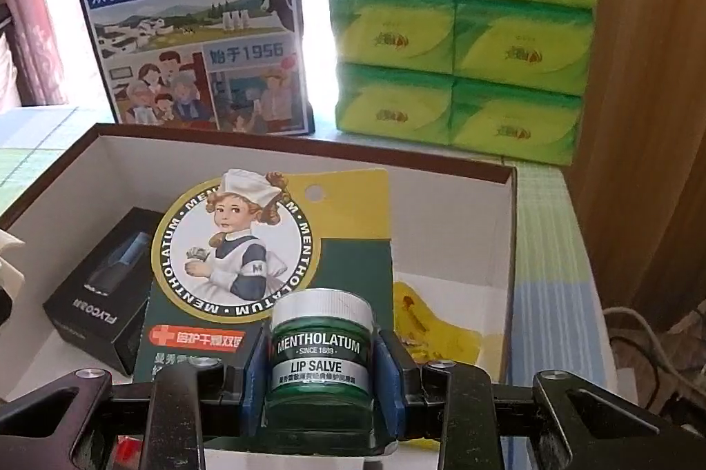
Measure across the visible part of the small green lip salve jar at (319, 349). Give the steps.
Actual size ≈ 3.9 cm
Endpoints: (318, 430), (321, 288)
Size in the image = √((321 − 318)² + (430 − 288)²) = 142 px
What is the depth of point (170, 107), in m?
0.553
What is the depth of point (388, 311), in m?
0.166
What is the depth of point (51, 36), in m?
1.483
